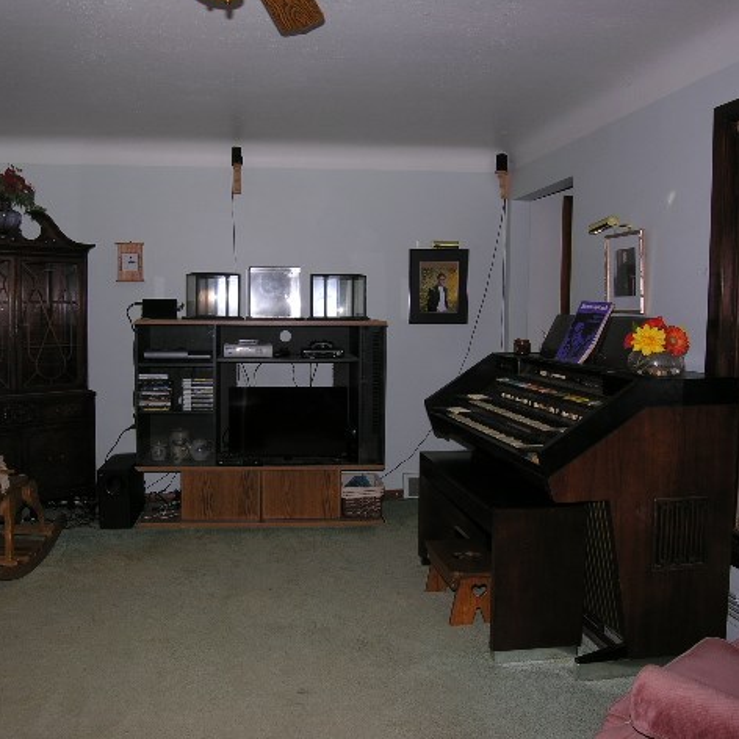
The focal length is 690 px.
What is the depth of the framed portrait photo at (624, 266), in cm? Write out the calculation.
Endpoints: (624, 227), (624, 312)
Real size ≈ 40.5 cm
Size in the image = 312 - 227 = 85 px
Depth = focal length × real size / size in the image = 690 × 40.5 / 85 = 328.8 cm
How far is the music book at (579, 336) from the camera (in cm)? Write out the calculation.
Endpoints: (597, 301), (568, 363)
Real size ≈ 32.1 cm
Size in the image = √((597 - 568)² + (363 - 301)²) = 68 px
Depth = focal length × real size / size in the image = 690 × 32.1 / 68 = 325.7 cm
